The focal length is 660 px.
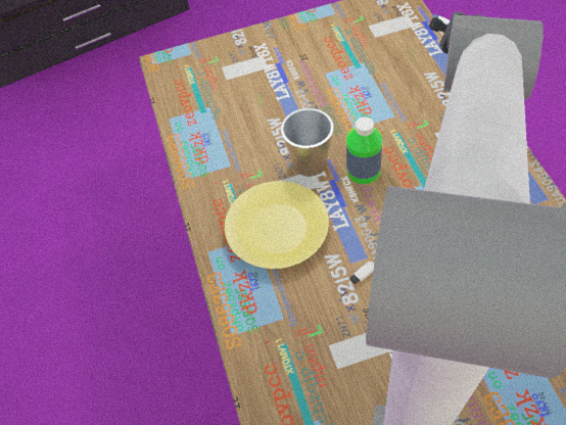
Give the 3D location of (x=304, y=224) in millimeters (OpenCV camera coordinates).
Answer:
(38, 20, 1153)

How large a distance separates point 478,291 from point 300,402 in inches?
29.80

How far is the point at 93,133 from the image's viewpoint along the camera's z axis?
220.3 centimetres

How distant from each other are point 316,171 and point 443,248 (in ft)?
3.068

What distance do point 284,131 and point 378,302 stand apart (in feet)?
2.978

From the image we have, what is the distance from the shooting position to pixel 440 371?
348mm

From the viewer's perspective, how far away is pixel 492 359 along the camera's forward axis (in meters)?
0.281

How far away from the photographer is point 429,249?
27.3cm

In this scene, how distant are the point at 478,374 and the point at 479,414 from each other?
0.644 meters

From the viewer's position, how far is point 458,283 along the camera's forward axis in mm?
269

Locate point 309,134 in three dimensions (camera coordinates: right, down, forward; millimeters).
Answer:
(48, -145, 1219)

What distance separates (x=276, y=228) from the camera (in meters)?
1.153

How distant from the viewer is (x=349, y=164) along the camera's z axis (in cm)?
117.3

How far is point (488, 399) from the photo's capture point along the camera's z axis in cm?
95.9

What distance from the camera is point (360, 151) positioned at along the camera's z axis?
1.125 m

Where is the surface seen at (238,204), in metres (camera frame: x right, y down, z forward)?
(-0.079, -0.014, 1.171)

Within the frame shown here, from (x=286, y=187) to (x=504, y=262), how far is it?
0.924 m
